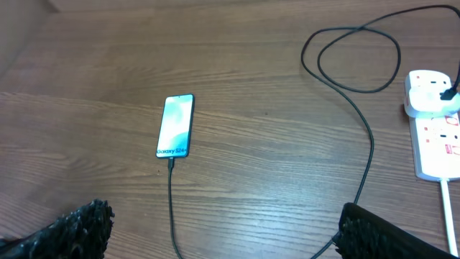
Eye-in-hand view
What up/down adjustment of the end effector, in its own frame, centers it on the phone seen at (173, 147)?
Down 17.9 cm

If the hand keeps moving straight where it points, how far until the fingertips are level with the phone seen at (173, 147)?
37.6 cm

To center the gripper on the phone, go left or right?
Left

